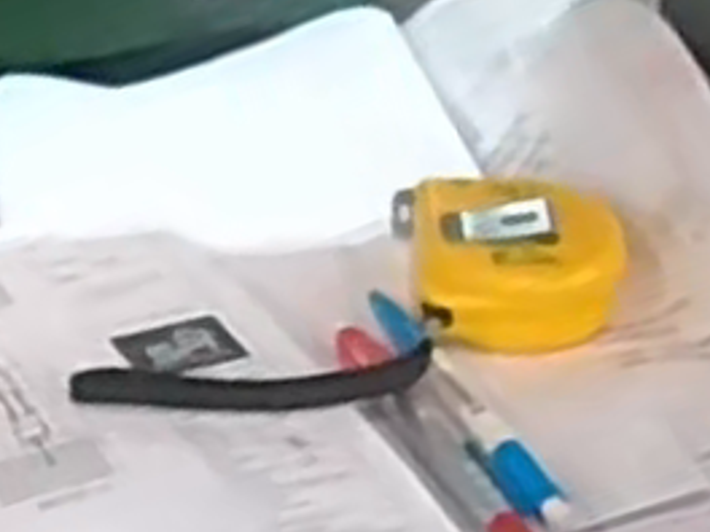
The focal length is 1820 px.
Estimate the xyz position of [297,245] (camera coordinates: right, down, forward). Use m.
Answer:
(-0.020, -0.007, 0.641)

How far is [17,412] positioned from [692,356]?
0.686ft

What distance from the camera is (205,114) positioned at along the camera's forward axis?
70.0 centimetres

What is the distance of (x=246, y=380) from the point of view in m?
0.53

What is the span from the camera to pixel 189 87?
716 millimetres

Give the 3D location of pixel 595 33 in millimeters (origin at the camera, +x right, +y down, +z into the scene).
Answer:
(82, -80, 663)

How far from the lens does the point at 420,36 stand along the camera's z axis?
72.3cm

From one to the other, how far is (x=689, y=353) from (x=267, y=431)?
0.479 feet

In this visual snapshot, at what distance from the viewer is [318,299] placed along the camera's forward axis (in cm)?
60.1

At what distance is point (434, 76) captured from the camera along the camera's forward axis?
2.321ft

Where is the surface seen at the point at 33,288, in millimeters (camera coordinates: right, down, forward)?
(-102, 7, 576)

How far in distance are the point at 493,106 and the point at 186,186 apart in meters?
0.12

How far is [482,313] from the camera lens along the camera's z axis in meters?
0.58

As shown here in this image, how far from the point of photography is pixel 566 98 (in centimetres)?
65.3

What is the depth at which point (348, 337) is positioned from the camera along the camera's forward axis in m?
0.58
